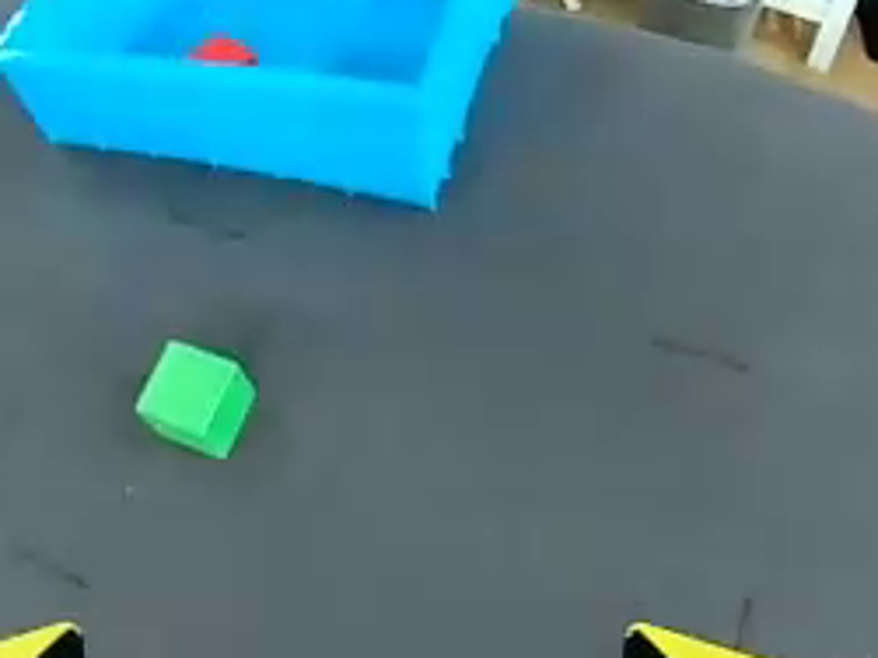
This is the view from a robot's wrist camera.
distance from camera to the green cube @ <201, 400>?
Around 25.5 centimeters.

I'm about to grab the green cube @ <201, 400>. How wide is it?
Somewhere near 3.9 centimeters.

